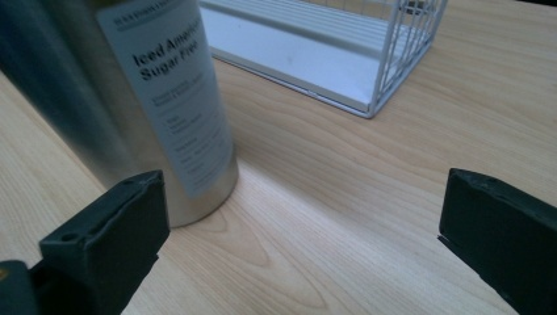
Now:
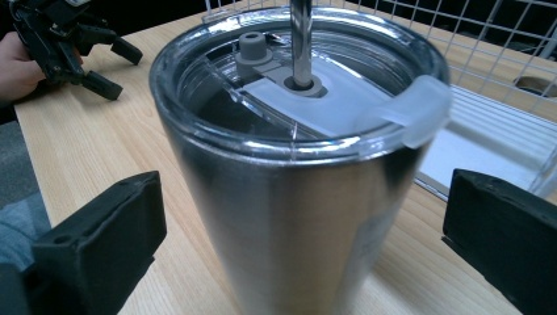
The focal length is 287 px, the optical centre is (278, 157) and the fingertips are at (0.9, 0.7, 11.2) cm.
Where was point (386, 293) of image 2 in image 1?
[264, 178]
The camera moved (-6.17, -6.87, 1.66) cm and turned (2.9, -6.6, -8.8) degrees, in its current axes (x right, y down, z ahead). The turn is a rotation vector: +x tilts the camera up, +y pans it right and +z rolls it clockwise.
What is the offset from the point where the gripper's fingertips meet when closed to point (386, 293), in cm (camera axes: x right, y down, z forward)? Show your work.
In image 1: (264, 178)
Lens distortion: small
With the camera's turn undone = (264, 178) rotated by (-2.9, 6.6, 8.8) degrees = (293, 193)
Disparity in y = 193 - 293 = -100 px
Pixels from centre = 193 - 157 = 36 px
Depth = (focal length * move down - pixels from centre * move ahead) / disparity = (287 * (-6.87) - 36 * 1.66) / (-100) = (-1971.69 - 59.76) / (-100) = -2031.45 / (-100) = 20.3 cm
Right of the camera ≈ 7.8 cm
Down from the camera ≈ 9.7 cm
From the fingertips = (right, down, depth) - fingertips = (7.8, 9.7, 20.3) - (0.9, 0.7, 11.2) = (6.9, 9.0, 9.1) cm
Between the fingers? no
